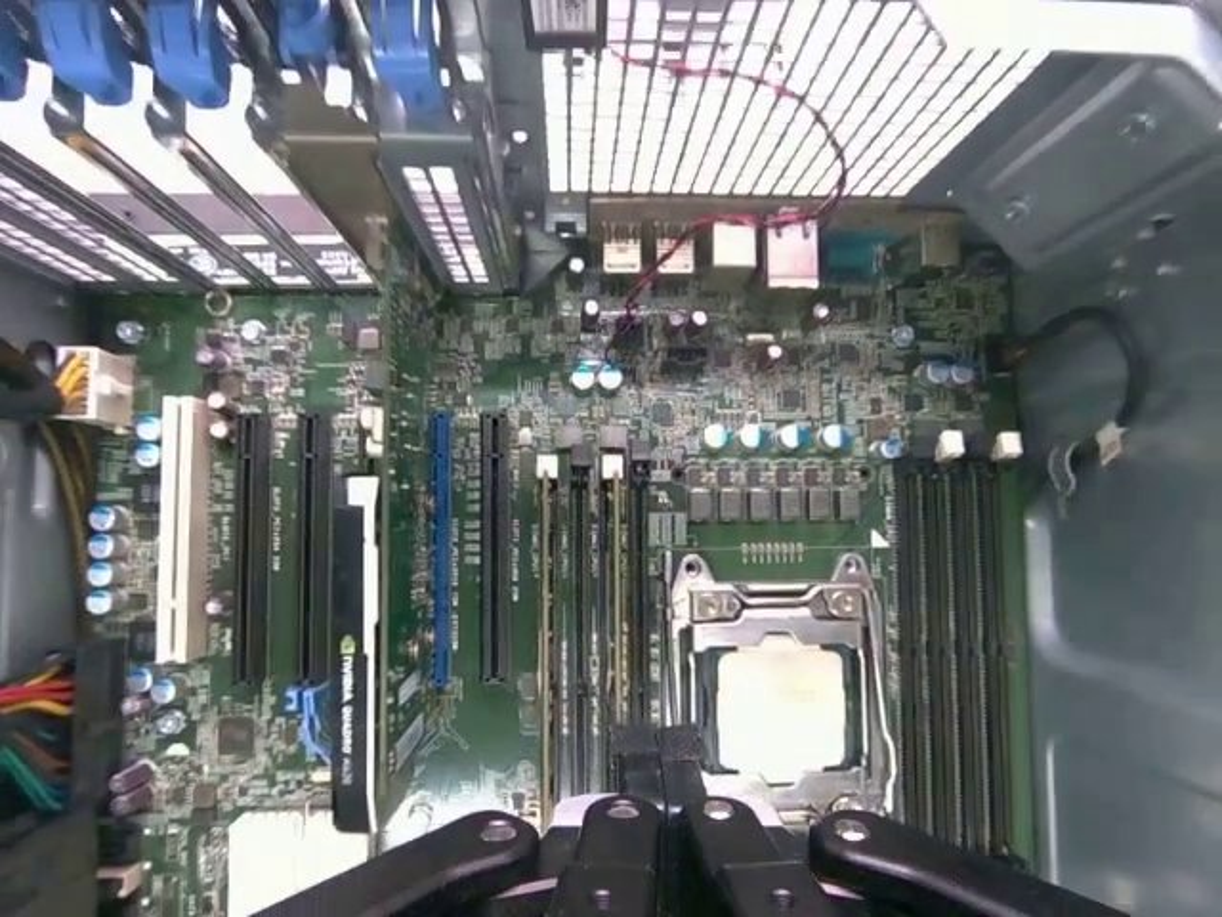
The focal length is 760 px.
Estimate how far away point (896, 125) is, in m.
0.191
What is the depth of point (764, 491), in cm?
25.8
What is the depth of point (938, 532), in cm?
26.3
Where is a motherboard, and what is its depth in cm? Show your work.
Pixel: (510, 530)
Edge pixels: (88, 609), (1019, 536)
Size in pixels = √((1019 − 88)² + (609 − 536)²) = 934 px
Physical size ≈ 31.7 cm
Depth = focal length × physical size / size in pixels = 760 × 31.7 / 934 = 25.8 cm
